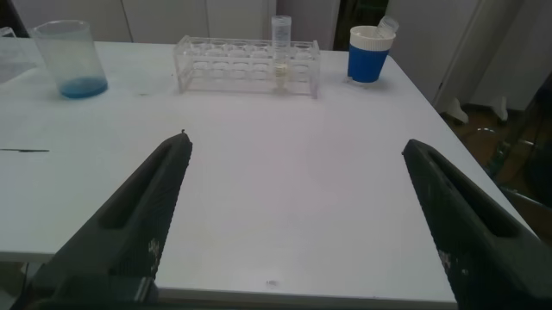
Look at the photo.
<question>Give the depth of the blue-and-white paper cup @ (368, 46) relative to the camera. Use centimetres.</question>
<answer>around 47.4 cm</answer>
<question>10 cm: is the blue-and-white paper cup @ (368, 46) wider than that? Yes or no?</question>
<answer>no</answer>
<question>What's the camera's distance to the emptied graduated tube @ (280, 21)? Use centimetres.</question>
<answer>around 42.7 cm</answer>
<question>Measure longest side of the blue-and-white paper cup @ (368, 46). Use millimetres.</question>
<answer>around 101 mm</answer>
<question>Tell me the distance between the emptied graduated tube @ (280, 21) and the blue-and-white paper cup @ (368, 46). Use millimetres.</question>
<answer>around 159 mm</answer>
